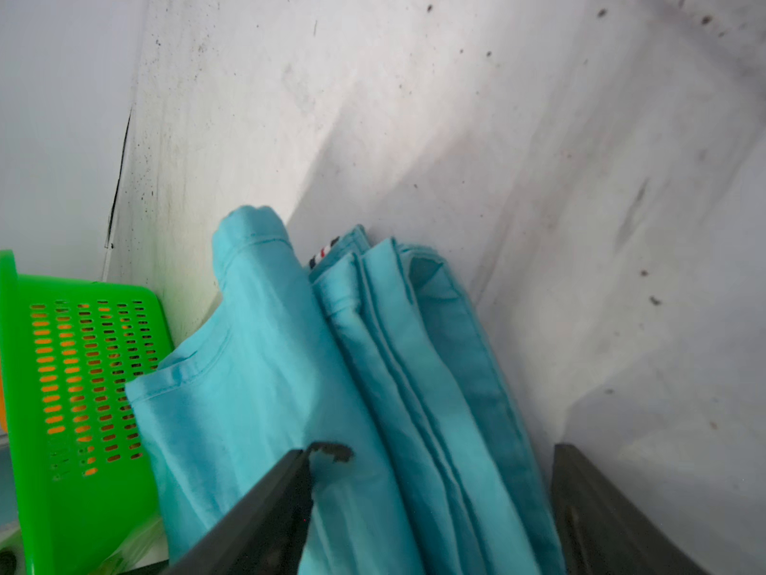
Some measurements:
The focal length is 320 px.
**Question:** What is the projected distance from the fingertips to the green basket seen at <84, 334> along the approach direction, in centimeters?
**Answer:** roughly 14.6 cm

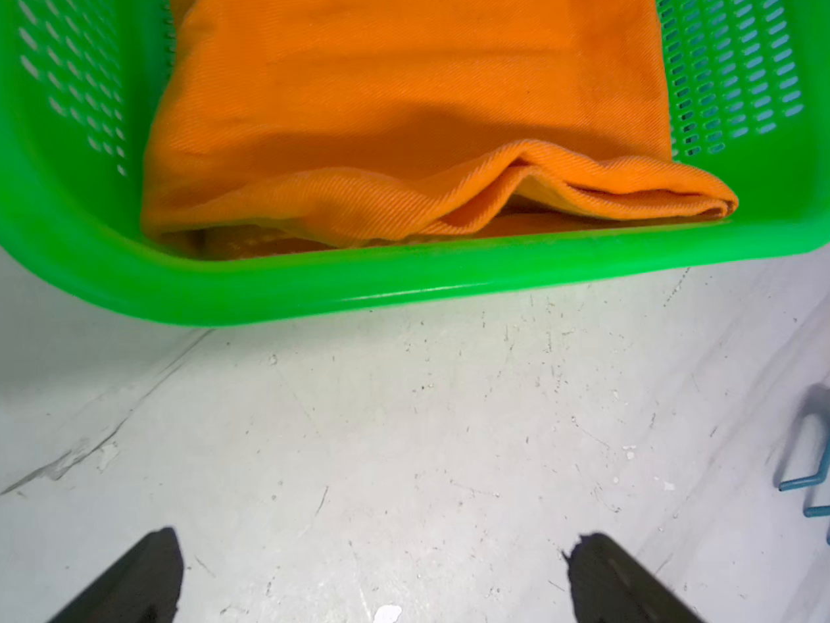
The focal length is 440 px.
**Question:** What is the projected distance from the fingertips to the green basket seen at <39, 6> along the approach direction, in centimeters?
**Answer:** roughly 8.6 cm

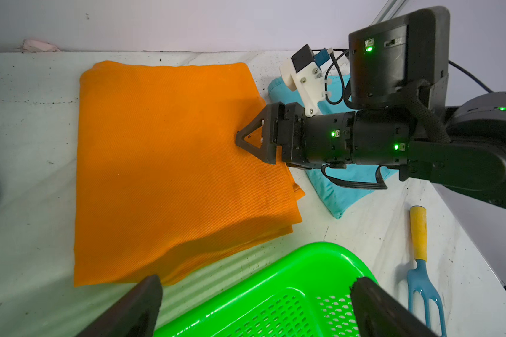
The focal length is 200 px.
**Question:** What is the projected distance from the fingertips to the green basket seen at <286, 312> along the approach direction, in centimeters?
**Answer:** roughly 9.2 cm

